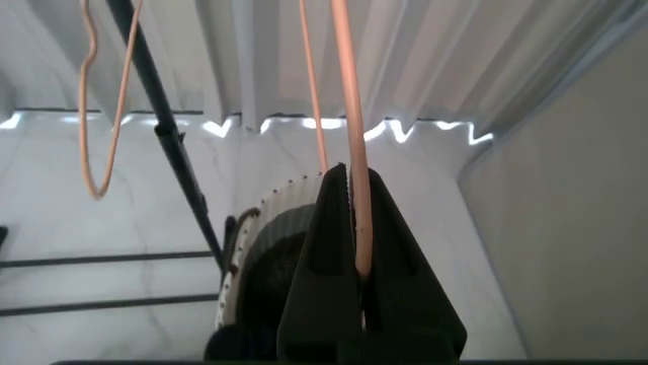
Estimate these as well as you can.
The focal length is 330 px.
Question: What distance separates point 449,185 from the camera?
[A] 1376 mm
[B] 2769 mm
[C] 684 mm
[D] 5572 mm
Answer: A

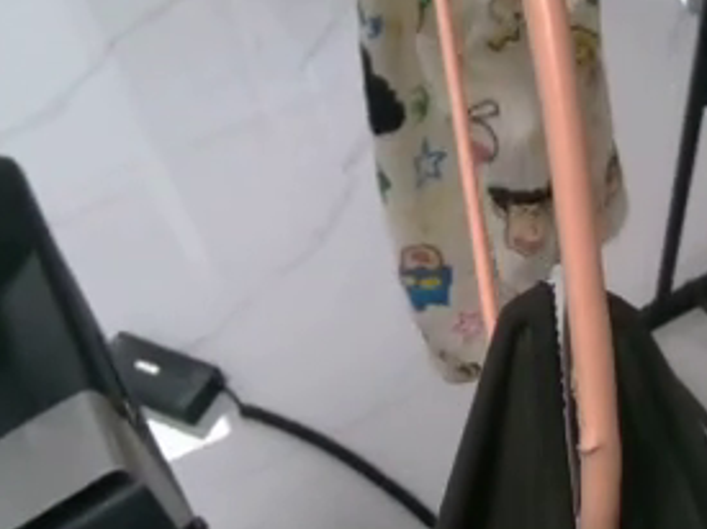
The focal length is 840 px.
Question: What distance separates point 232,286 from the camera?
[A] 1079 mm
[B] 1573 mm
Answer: B

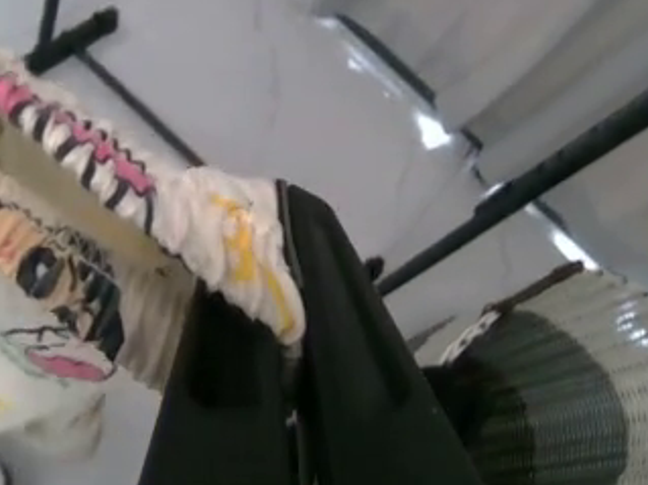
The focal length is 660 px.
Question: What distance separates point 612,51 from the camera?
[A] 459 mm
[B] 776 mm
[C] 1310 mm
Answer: C

